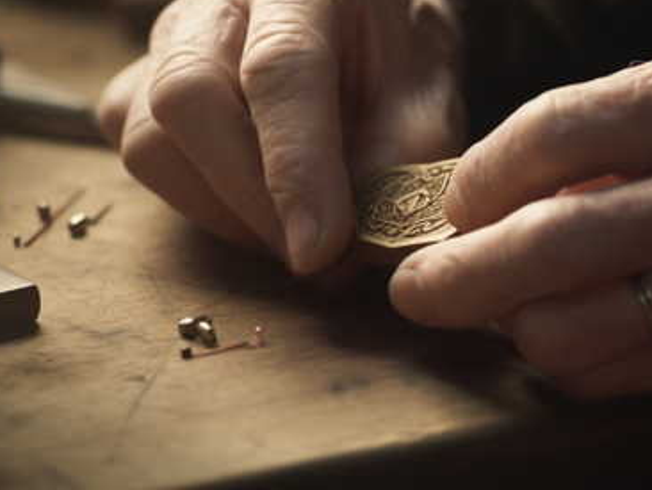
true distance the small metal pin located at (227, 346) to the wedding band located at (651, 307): 11 cm
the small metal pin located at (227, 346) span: 2 cm
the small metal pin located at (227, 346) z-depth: 31 cm
